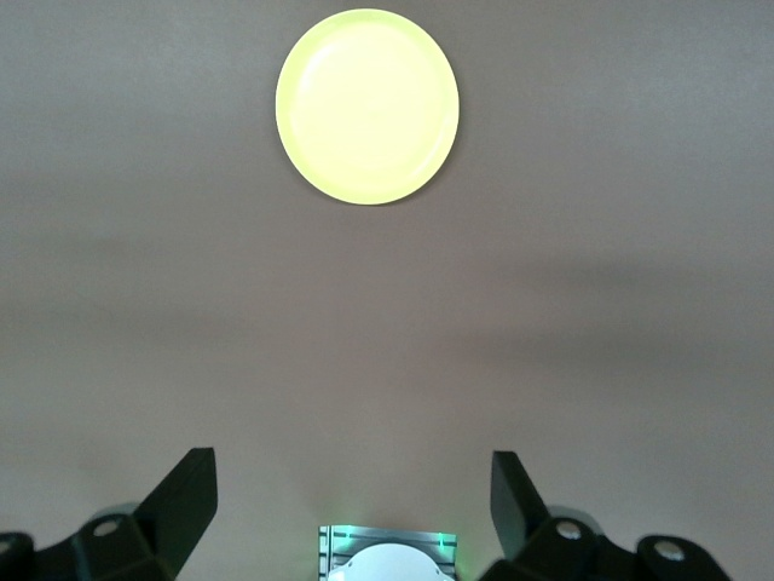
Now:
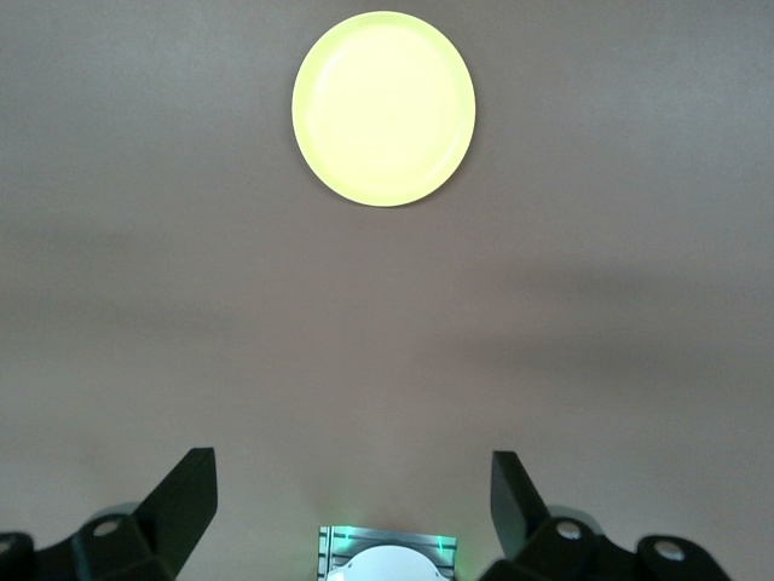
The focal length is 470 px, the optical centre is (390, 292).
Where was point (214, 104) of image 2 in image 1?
[199, 107]
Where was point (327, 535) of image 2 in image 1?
[327, 535]
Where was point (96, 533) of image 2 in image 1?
on the gripper
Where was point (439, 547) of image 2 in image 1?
[440, 544]
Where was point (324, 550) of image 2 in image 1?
[325, 549]
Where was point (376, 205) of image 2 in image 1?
[364, 203]
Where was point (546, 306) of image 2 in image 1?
[537, 300]
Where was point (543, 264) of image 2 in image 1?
[533, 258]
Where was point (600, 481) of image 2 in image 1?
[598, 474]
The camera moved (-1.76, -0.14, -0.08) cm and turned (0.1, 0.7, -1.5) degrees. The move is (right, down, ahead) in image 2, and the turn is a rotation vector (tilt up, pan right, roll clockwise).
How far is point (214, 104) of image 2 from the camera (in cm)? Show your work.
Match in image 1: (199, 107)
Lens distortion: small
Corrected for the turn = (199, 107) rotated by (-0.1, -0.7, 1.5) degrees = (197, 102)
Disparity in x = 197 − 214 = -17 px
Pixels from centre = 197 − 390 = -193 px
Depth = (focal length × move right − pixels from centre × move ahead) ÷ disparity = (470 × (-1.76) − (-193) × (-0.08)) ÷ (-17) = (-827.2 − 15.44) ÷ (-17) = -842.64 ÷ (-17) = 49.6 cm
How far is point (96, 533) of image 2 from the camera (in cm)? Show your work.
Match in image 1: it moves with the camera, so can't triangulate
Depth ≈ 10.3 cm
